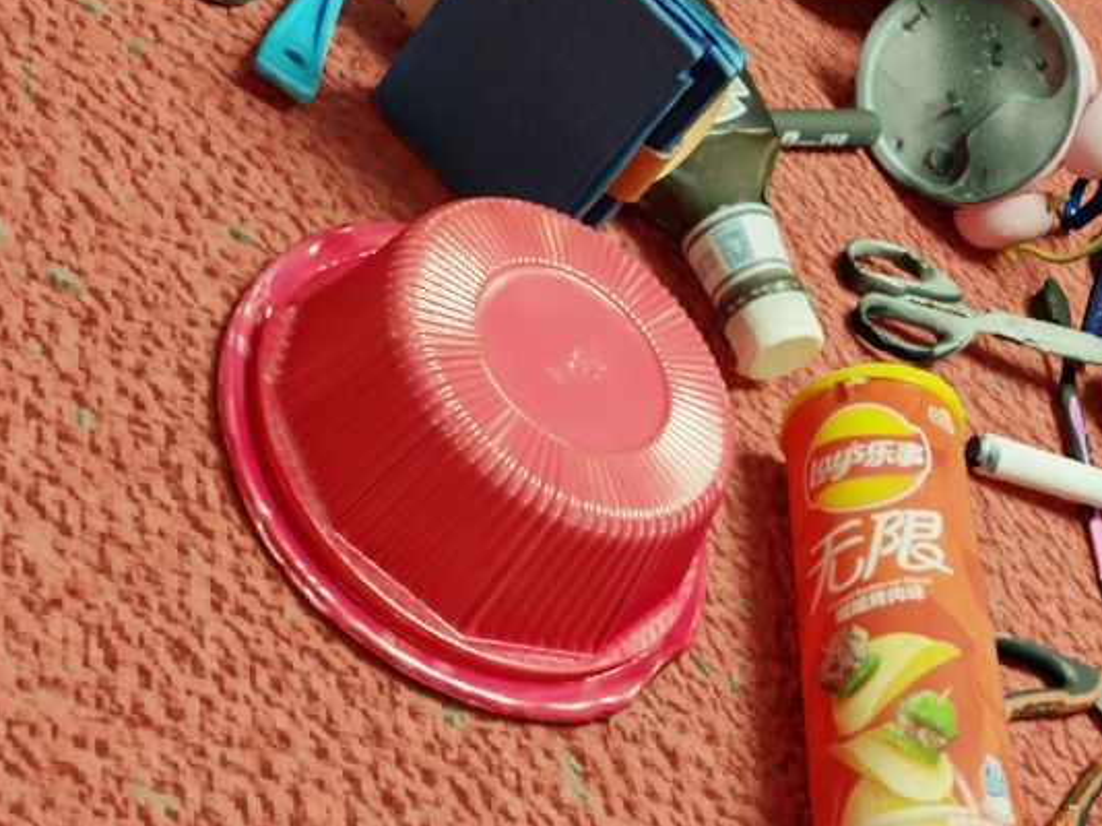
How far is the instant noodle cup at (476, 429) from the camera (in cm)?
62.6
